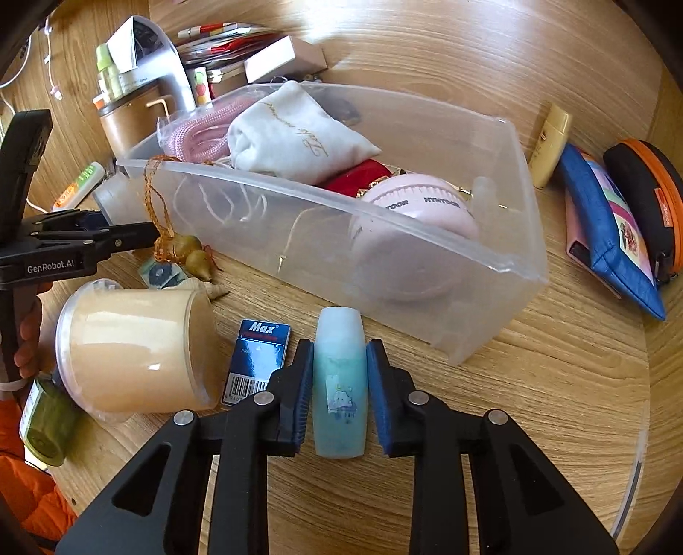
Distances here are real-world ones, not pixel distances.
### Based on this photo, what's the distance between point (x=259, y=140) and point (x=285, y=115)? Roughly is fine. Use a full sentence.
A string stretched from point (x=259, y=140) to point (x=285, y=115) would measure 4 cm.

### Based on this photo, what's the distance between point (x=385, y=131) and point (x=456, y=382)? Roughly is fine. Use a full sentence.
A string stretched from point (x=385, y=131) to point (x=456, y=382) would measure 20 cm.

### Based on this photo, what's the distance between point (x=332, y=179) and point (x=532, y=234)? Roughly is fine. Use a full sentence.
A string stretched from point (x=332, y=179) to point (x=532, y=234) would measure 14 cm.

### In this photo, does point (x=385, y=131) lie less than 30 cm from the point the shot was taken from? Return a boolean.
True

### Estimate the camera's range to point (x=259, y=140). Roughly is fine. Tell me briefly.
In camera coordinates, point (x=259, y=140) has a depth of 15 cm.

